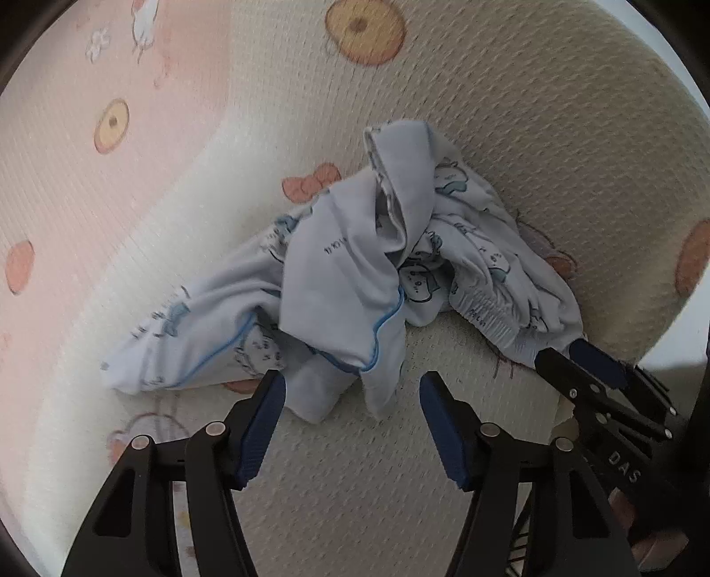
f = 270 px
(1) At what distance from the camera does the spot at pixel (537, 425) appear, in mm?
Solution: 153 mm
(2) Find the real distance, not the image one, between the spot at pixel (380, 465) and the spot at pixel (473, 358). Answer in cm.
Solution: 9.2 cm
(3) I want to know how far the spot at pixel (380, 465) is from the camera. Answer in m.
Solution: 0.132 m
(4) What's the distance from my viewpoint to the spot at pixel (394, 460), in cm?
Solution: 13.5 cm
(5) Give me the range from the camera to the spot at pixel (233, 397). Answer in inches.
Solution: 5.4 in
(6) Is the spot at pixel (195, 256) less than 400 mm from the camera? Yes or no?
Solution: yes
